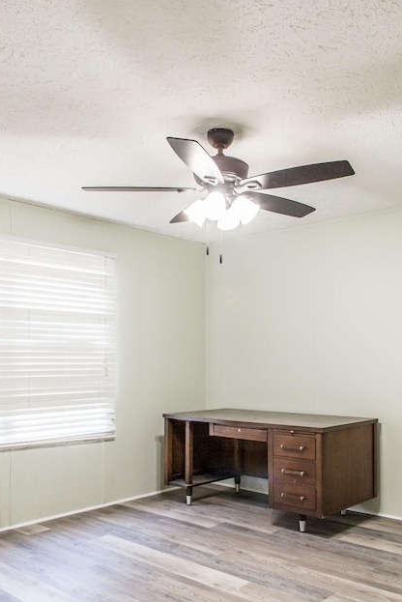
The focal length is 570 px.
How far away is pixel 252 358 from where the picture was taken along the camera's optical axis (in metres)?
5.04

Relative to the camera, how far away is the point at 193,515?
4199mm

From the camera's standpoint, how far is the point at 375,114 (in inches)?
105

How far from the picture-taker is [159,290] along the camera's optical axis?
511 cm

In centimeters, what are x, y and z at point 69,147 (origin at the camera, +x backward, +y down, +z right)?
(-318, -81, -70)

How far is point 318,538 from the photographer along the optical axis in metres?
3.57

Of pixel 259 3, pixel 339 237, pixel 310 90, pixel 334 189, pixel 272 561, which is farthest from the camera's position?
pixel 339 237

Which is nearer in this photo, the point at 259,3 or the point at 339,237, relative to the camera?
the point at 259,3

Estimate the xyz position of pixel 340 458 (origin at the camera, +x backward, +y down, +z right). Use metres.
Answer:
(-3.73, 1.07, 0.95)

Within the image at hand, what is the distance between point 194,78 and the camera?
2.37m

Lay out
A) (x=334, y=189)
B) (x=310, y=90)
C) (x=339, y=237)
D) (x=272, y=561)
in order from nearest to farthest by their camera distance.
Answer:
(x=310, y=90), (x=272, y=561), (x=334, y=189), (x=339, y=237)

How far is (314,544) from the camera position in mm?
3459

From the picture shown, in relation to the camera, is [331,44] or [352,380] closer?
[331,44]

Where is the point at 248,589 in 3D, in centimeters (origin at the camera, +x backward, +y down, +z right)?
(-280, 148, 24)

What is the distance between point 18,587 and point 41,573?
0.61ft

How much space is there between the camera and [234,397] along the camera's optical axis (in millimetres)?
5173

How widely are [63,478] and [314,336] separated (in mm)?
2249

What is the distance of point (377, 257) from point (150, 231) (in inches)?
76.7

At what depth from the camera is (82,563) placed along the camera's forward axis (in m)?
3.24

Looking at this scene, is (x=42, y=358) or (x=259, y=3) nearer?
(x=259, y=3)

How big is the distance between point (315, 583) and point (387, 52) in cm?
250

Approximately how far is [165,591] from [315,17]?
2636 millimetres

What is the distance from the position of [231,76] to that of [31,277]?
2.39 metres
